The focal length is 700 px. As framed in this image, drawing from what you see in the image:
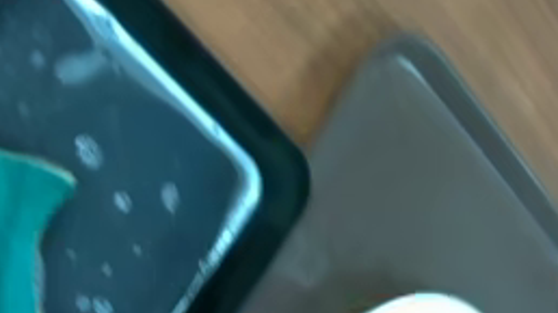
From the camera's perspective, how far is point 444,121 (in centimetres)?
47.2

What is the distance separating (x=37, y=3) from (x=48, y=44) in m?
0.019

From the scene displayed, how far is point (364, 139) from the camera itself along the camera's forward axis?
16.94 inches

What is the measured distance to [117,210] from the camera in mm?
330

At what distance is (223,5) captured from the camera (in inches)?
14.83

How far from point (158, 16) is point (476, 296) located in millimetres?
295

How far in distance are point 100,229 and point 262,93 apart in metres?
0.121

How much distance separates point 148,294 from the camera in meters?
0.337

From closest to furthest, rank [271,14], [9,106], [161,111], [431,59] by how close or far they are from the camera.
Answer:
[9,106] → [161,111] → [271,14] → [431,59]

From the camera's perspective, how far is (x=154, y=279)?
0.340 m

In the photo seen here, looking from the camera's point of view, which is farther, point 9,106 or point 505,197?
point 505,197

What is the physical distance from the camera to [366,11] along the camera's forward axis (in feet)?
1.440

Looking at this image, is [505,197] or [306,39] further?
[505,197]

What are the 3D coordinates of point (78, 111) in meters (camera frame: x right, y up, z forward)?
(-0.093, 0.021, 0.320)

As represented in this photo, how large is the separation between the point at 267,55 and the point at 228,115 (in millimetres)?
52

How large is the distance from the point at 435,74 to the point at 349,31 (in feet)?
0.224

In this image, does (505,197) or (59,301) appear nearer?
(59,301)

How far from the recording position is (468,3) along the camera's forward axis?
19.52 inches

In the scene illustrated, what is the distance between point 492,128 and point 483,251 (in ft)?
0.277

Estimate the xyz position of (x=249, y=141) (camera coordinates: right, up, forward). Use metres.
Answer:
(-0.016, 0.008, 0.366)

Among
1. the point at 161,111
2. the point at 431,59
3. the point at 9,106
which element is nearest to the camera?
the point at 9,106

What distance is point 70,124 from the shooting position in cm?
31.8

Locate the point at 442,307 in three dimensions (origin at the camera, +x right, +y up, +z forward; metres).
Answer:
(0.102, -0.096, 0.450)
